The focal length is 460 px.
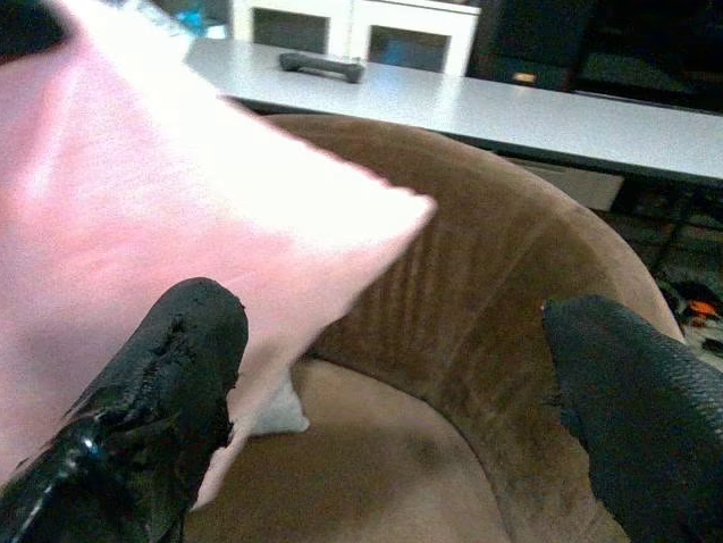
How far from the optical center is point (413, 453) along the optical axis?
2.042 feet

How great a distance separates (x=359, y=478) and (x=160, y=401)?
0.56 metres

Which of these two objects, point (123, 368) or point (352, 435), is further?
point (352, 435)

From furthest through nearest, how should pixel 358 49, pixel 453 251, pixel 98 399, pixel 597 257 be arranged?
1. pixel 358 49
2. pixel 453 251
3. pixel 597 257
4. pixel 98 399

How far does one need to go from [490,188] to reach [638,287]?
0.754 ft

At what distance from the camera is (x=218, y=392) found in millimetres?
81

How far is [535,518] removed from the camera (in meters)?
0.50

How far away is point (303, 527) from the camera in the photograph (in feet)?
1.65

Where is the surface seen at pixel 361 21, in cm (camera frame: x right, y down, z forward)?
(0.0, -73.5, 134.9)

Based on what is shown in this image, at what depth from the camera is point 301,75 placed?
1086mm

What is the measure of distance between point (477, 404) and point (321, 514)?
0.24m

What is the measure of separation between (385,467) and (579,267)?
13.64 inches

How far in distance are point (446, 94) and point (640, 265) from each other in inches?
26.81

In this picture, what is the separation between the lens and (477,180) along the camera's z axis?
666mm

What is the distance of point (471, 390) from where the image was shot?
63.1cm

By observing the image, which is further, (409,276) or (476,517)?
(409,276)

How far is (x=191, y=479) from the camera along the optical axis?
0.07 metres

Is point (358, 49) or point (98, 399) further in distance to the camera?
point (358, 49)

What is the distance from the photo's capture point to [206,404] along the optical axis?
0.07m

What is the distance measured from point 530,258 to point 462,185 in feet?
0.48

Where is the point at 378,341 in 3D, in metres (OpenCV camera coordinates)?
(0.026, 0.107, 0.707)

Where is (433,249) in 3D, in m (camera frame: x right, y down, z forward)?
(0.103, -0.031, 0.665)

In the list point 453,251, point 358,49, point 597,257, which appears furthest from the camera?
point 358,49
